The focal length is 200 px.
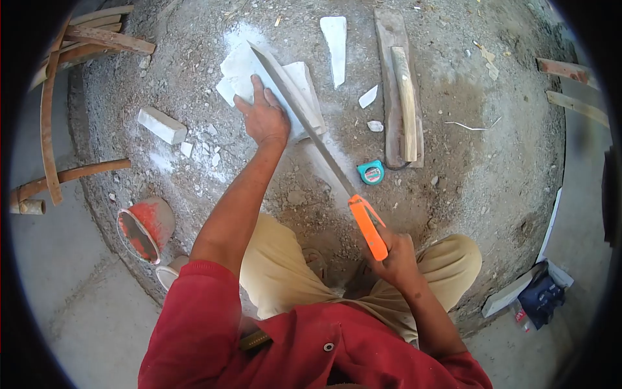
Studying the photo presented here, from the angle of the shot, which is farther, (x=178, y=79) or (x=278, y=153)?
(x=178, y=79)

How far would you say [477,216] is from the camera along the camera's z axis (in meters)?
0.547

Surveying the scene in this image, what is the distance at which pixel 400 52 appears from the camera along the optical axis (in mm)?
375

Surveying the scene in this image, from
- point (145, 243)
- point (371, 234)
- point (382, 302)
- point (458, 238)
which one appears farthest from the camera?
point (145, 243)

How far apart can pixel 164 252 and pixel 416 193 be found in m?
1.232

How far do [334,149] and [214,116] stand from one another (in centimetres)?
40.4

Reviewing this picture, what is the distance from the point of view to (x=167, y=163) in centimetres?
63.0

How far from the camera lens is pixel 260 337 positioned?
21.5 cm

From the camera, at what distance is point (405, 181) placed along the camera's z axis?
1.789 feet

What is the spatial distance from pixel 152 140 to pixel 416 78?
3.189ft

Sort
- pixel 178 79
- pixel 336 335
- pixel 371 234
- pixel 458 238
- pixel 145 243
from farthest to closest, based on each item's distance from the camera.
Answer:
pixel 145 243 > pixel 178 79 > pixel 458 238 > pixel 371 234 > pixel 336 335

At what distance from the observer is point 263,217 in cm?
38.5

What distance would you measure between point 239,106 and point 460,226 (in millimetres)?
783

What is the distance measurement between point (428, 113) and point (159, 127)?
2.774 feet

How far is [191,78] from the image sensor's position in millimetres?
491

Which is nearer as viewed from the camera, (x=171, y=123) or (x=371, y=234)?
(x=371, y=234)

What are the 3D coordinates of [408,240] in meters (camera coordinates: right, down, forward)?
(0.157, 0.073, 0.301)

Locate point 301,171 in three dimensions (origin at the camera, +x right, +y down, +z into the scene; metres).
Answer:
(-0.036, -0.075, 0.590)

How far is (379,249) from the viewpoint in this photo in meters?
0.297

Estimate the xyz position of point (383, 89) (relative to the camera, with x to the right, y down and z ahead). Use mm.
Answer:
(187, -287, 455)

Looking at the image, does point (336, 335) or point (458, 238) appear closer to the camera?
point (336, 335)

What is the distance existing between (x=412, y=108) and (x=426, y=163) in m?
0.184

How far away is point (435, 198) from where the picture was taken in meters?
0.549
